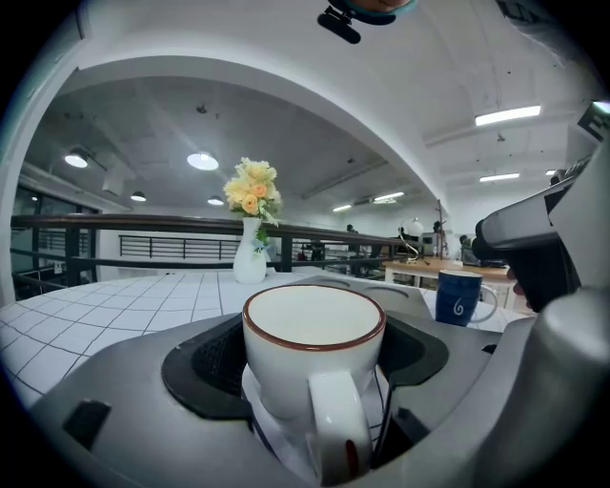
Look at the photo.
what is distance of the spot at 308,191 to the camera
No need to be exact. Answer: 5.3 metres
Need the farther of the spot at 361,188 and the spot at 229,298 from the camera. Answer: the spot at 361,188
How far from the camera would you say the spot at 360,182 is? No need to be exact. Answer: 4.5 metres
Tell me if the spot at 300,132 is nearer to the camera than 1.6 metres. (yes/no) Answer: no
please estimate depth for the spot at 210,128
No need to be exact. Answer: 2.1 metres
Is the spot at 335,148 nearer than 6.5 metres to the camera or not? (yes/no) Answer: yes
What's the 3D distance the spot at 308,191 to the spot at 210,128? No need to be exact. Answer: 3.8 metres
What distance is there between the spot at 300,132 and the spot at 361,188? No need to be exact. Answer: 3.1 metres
